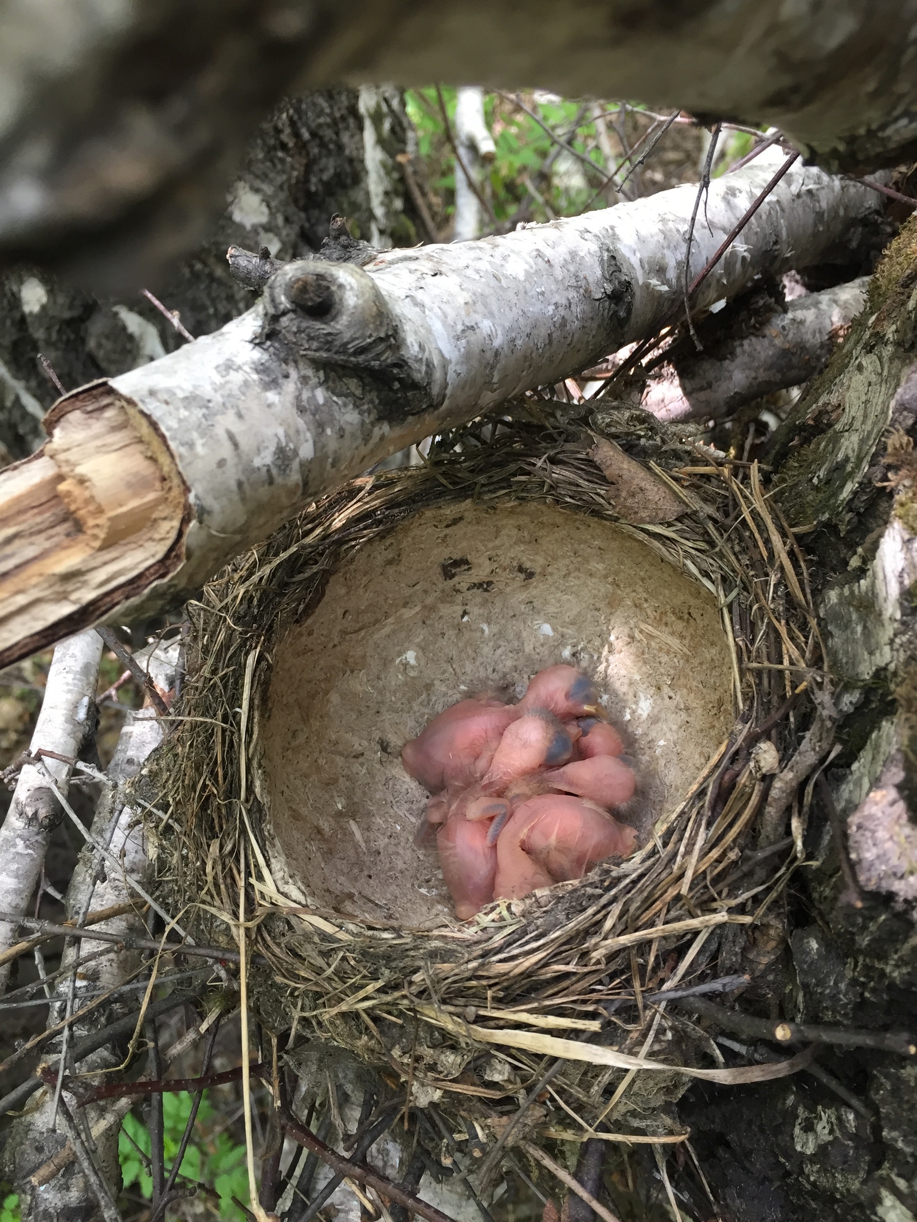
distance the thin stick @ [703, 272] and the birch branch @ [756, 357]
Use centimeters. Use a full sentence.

The real-world distance between the thin stick @ [703, 272] and the birch branch @ [756, 357] is approximately 3.7 centimeters.

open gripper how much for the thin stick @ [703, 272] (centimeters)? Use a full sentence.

The thin stick @ [703, 272] is roughly 0.2 centimeters across.

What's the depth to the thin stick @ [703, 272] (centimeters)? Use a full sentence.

Relative to the camera, the thin stick @ [703, 272] sits at a depth of 23.3 centimeters.

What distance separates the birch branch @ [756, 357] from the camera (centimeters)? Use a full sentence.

From the viewpoint of this photo, the birch branch @ [756, 357] is 26.2 centimeters away.

